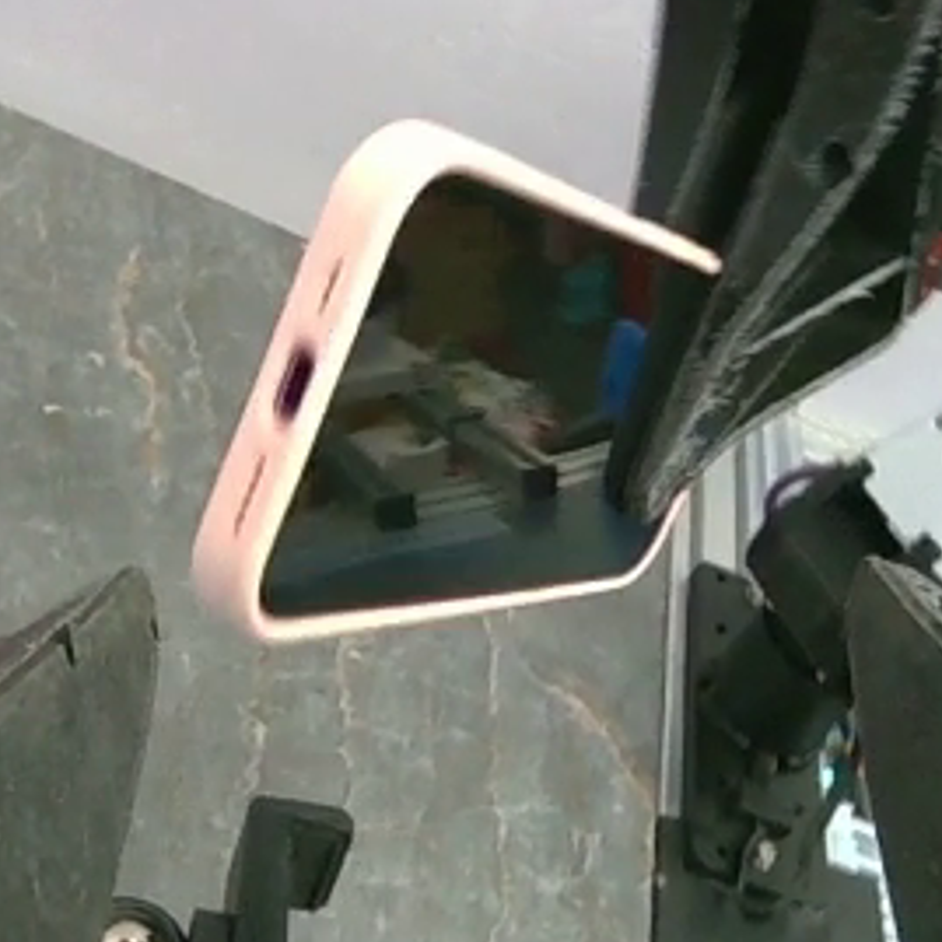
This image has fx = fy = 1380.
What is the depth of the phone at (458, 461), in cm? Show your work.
Real size ≈ 7.5 cm
Edge pixels: (395, 626), (565, 188)
Size in the image = √((565 − 395)² + (626 − 188)²) = 470 px
Distance from the camera = focal length × real size ÷ size in the image = 1380 × 7.5 ÷ 470 = 22.0 cm
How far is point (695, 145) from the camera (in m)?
0.274
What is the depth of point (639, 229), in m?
0.235
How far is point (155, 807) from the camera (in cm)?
51.4
